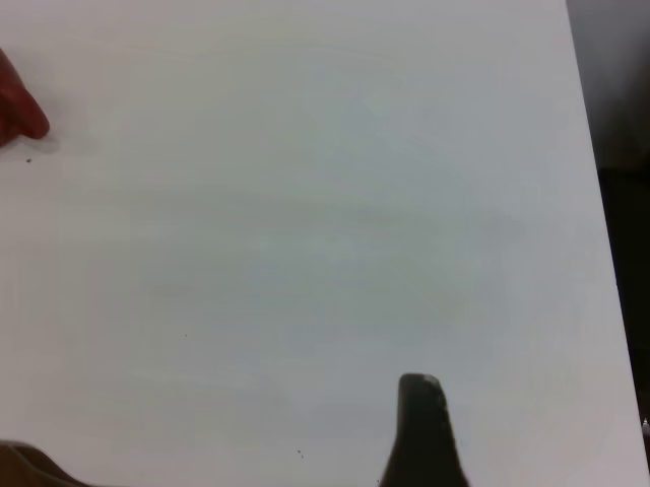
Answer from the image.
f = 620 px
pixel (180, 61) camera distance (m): 0.620
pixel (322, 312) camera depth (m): 0.496
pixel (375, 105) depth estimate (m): 0.600
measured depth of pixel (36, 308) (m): 0.493
